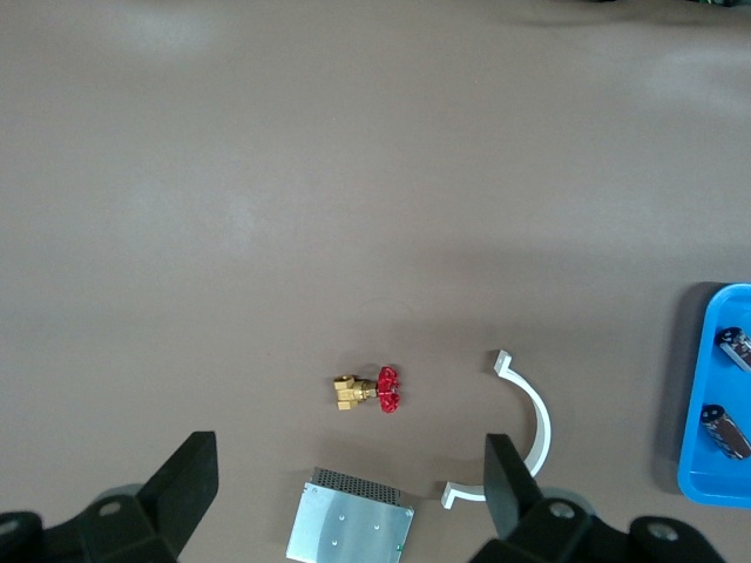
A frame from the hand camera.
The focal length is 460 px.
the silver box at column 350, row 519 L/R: Left
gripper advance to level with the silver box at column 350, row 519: 339 mm
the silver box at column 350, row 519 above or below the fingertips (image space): Below
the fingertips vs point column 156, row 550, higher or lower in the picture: Higher
